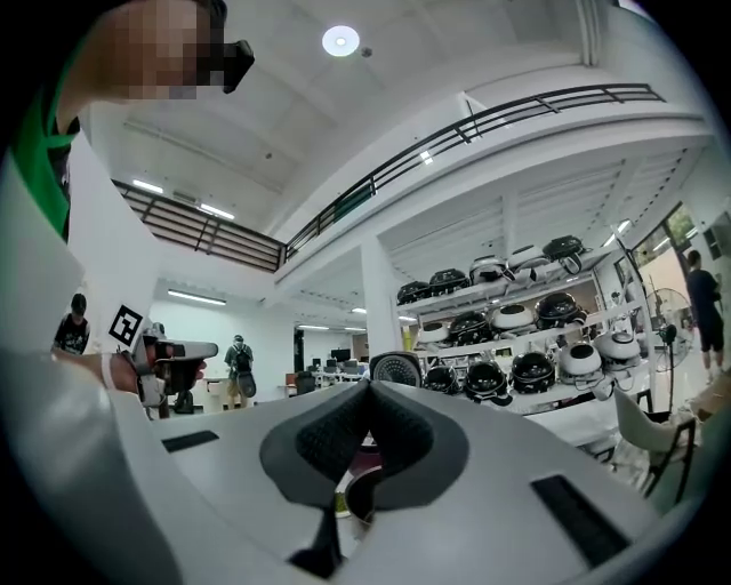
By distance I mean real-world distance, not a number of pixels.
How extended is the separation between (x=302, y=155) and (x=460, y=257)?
447.6 centimetres

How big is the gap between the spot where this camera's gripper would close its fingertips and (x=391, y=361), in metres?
0.75

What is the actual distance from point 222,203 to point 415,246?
6143 millimetres

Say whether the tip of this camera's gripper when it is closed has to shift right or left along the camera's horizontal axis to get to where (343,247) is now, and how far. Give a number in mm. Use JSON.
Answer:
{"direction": "left", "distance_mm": 316}

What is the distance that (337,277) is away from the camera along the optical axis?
3255 mm

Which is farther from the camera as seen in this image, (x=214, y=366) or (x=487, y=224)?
(x=214, y=366)

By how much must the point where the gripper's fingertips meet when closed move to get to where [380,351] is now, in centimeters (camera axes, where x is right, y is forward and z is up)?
(11.2, 137.6, -42.2)

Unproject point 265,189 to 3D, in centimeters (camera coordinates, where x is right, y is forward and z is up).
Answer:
(-308.7, 420.8, 324.0)

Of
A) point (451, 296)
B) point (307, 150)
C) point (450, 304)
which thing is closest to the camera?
point (451, 296)

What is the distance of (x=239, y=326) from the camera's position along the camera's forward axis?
361.3 centimetres

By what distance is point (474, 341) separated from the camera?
1123 mm

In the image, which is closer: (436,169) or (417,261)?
(436,169)

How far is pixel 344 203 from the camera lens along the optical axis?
106.07 inches

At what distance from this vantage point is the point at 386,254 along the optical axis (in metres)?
1.88

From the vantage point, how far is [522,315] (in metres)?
0.95

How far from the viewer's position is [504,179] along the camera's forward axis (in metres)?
1.06

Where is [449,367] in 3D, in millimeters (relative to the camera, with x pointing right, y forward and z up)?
(781, 1526, -679)

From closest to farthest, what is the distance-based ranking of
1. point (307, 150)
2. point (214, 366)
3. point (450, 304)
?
1. point (450, 304)
2. point (214, 366)
3. point (307, 150)

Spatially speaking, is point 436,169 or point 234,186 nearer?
point 436,169

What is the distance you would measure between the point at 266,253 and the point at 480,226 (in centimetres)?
402.2

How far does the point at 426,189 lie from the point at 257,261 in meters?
3.38

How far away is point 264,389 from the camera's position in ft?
12.04

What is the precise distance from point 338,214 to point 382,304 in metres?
2.00

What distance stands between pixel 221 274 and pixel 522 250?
4420 millimetres

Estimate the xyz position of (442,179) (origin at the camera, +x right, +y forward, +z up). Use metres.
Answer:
(0.694, 1.374, 1.110)

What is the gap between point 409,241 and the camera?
7.618 feet

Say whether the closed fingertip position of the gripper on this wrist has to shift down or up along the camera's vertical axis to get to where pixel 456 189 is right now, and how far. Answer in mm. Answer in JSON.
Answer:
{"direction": "up", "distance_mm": 1011}
